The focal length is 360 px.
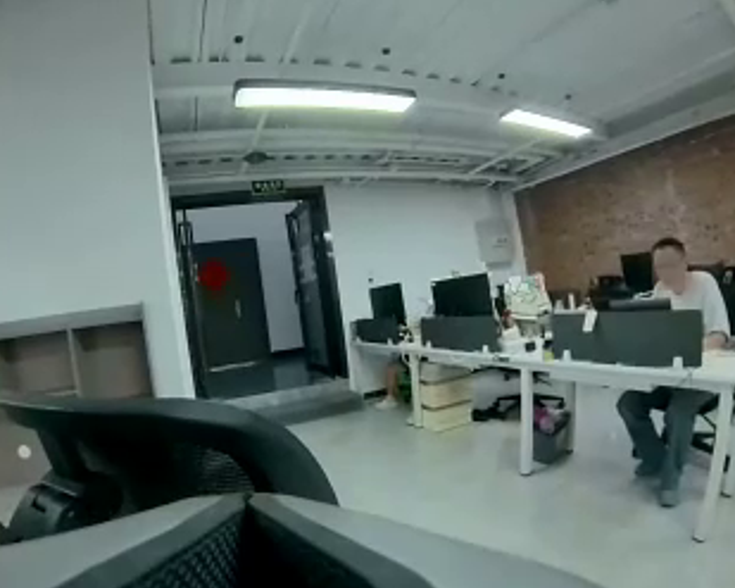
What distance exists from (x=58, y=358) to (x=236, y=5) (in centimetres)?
211.8

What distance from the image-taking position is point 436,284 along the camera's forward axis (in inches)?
124.85

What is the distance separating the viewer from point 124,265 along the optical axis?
111.0cm

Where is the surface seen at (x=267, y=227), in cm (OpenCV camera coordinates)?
(-130.0, -91.7, 469.6)

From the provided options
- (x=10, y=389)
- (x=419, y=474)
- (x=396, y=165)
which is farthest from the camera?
(x=396, y=165)

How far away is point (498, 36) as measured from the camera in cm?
255.5

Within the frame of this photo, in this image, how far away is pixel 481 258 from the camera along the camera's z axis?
5484mm

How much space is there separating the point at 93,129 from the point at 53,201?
0.343 m

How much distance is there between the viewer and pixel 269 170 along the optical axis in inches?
153.13

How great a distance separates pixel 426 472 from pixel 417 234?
10.960 feet

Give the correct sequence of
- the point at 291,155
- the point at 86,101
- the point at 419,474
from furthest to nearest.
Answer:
the point at 291,155 → the point at 419,474 → the point at 86,101

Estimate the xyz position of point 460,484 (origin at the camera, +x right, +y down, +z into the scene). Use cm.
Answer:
(65.3, 119.0, 222.0)

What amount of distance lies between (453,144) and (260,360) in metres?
3.505

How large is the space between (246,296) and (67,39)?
3657 millimetres

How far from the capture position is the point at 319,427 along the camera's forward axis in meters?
3.516

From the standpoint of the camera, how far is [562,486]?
203.0cm

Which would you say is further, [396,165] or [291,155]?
[396,165]

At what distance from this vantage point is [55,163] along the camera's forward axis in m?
1.012

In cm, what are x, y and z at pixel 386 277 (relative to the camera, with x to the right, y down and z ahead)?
(25.0, -21.6, 482.0)

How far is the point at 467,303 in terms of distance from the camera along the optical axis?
2849mm

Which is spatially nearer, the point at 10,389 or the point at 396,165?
the point at 10,389

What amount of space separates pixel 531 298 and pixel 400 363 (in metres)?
1.499

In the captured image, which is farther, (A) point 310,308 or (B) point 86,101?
(A) point 310,308
